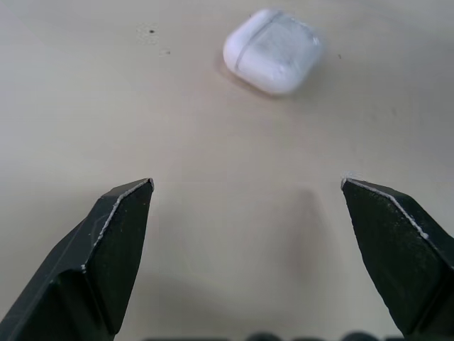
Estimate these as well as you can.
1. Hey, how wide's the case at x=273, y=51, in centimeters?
4.5
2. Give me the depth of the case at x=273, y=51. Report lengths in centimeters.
14.0
